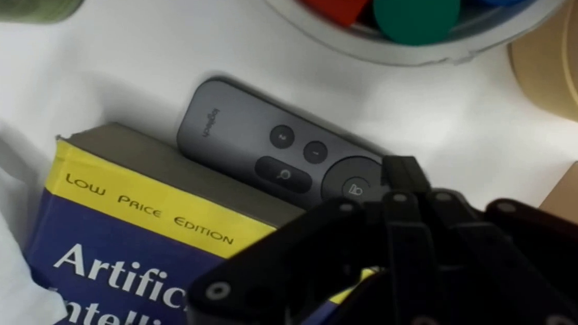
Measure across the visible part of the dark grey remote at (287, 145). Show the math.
True size ≈ 4.6 cm
Endpoints: (267, 192), (301, 117)
Apparent size = √((301 - 267)² + (192 - 117)²) = 82 px
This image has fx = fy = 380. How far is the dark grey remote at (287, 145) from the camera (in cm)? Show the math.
Distance from the camera = focal length · true size / apparent size = 380 · 4.6 / 82 = 21.3 cm
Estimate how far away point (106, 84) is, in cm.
19.6
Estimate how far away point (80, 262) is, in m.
0.173
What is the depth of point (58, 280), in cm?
17.5
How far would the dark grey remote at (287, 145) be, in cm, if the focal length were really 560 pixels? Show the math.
Distance from the camera = focal length · true size / apparent size = 560 · 4.6 / 82 = 31.4 cm
